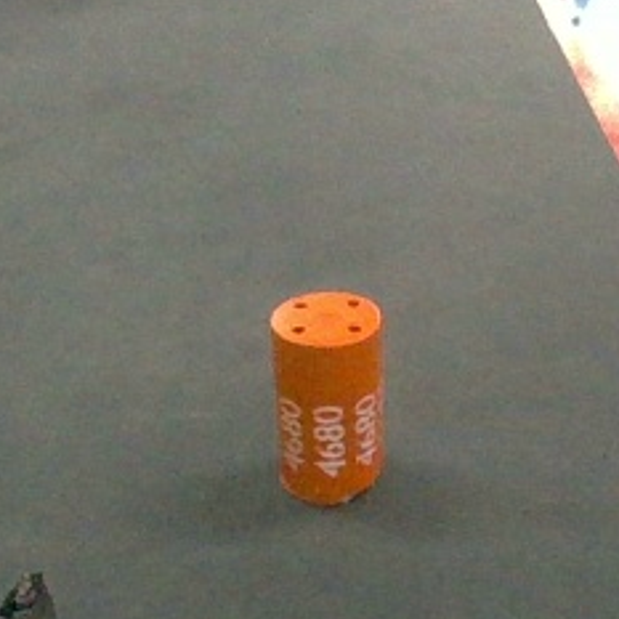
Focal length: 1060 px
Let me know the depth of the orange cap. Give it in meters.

0.416

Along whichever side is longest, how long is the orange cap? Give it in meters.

0.089

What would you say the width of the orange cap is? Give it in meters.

0.043

